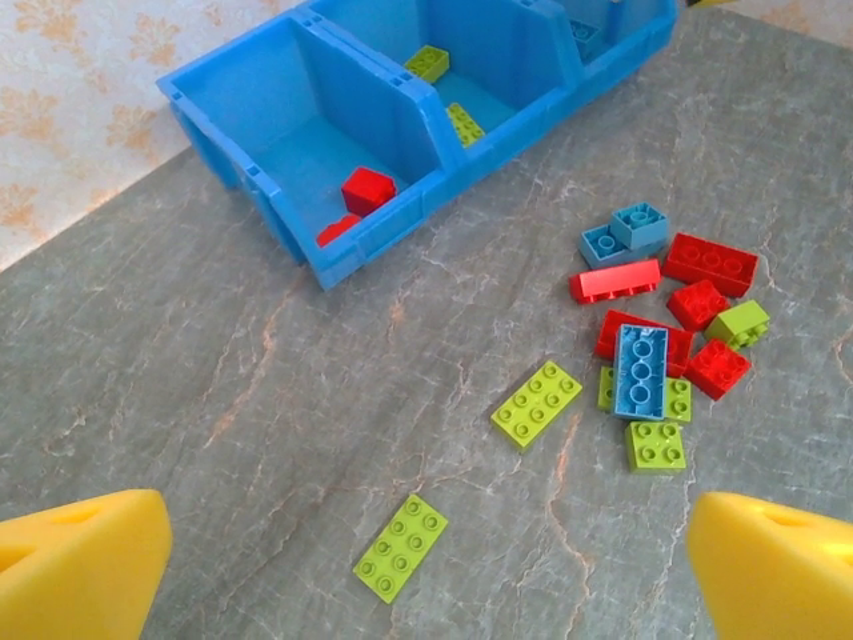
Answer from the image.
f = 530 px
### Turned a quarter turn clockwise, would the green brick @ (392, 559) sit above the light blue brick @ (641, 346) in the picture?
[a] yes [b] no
[a] yes

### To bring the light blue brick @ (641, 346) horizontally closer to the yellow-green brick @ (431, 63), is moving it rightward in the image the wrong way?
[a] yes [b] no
[a] yes

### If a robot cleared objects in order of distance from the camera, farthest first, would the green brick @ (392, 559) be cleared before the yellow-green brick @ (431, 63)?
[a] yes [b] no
[b] no

